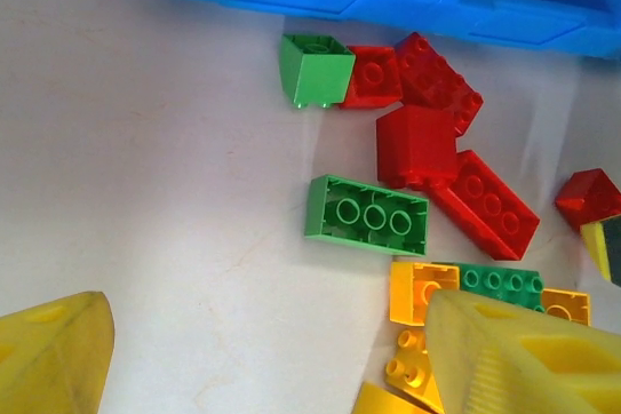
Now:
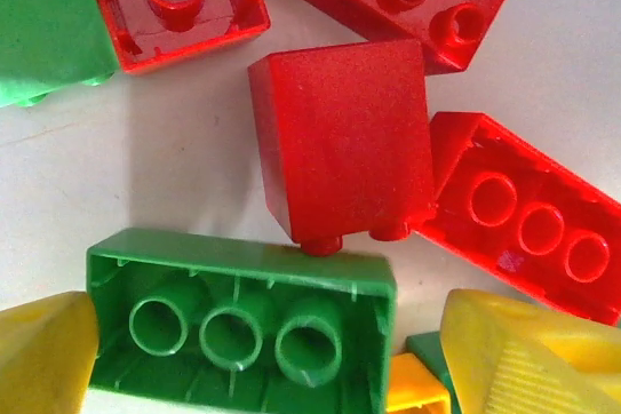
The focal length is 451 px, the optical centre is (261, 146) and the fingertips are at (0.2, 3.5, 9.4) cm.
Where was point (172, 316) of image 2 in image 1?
[353, 208]
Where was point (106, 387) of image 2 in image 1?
[328, 234]
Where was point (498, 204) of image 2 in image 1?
[476, 189]
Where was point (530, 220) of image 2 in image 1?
[488, 199]
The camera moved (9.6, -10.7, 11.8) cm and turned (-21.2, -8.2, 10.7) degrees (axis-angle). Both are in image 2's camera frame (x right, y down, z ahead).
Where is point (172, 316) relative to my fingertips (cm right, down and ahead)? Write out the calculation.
Same point in image 1: (353, 208)
Lens distortion: small
With the camera's turn undone = (353, 208) rotated by (21.2, 8.2, -10.7) degrees = (421, 12)
Disparity in y = 12 - 316 = -304 px
Pixels from centre = 12 - 146 = -134 px
Depth = (focal length * move down - pixels from centre * move ahead) / disparity = (451 * (-10.7) - (-134) * 11.8) / (-304) = (-4825.7 - (-1581.2)) / (-304) = -3244.5 / (-304) = 10.7 cm
Right of the camera = (x - centre x) * depth / focal length = (172 - 261) * 10.7 / 451 = -2.1 cm
Down from the camera = (y - centre y) * depth / focal length = (316 - 146) * 10.7 / 451 = 4.0 cm
From the fingertips = (right, down, depth) - fingertips = (-2.1, 4.0, 10.7) - (0.2, 3.5, 9.4) = (-2.3, 0.5, 1.3) cm
If I closed now, would that point be between the fingertips? maybe
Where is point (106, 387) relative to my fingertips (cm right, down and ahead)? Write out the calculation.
Same point in image 1: (328, 234)
Lens distortion: small
With the camera's turn undone = (328, 234) rotated by (21.2, 8.2, -10.7) degrees = (396, 45)
Disparity in y = 45 - 387 = -342 px
Pixels from centre = 45 - 146 = -101 px
Depth = (focal length * move down - pixels from centre * move ahead) / disparity = (451 * (-10.7) - (-101) * 11.8) / (-342) = (-4825.7 - (-1191.8)) / (-342) = -3633.9 / (-342) = 10.6 cm
Right of the camera = (x - centre x) * depth / focal length = (106 - 261) * 10.6 / 451 = -3.6 cm
Down from the camera = (y - centre y) * depth / focal length = (387 - 146) * 10.6 / 451 = 5.7 cm
From the fingertips = (right, down, depth) - fingertips = (-3.6, 5.7, 10.6) - (0.2, 3.5, 9.4) = (-3.8, 2.2, 1.2) cm
If I closed now, would that point be between the fingertips? no
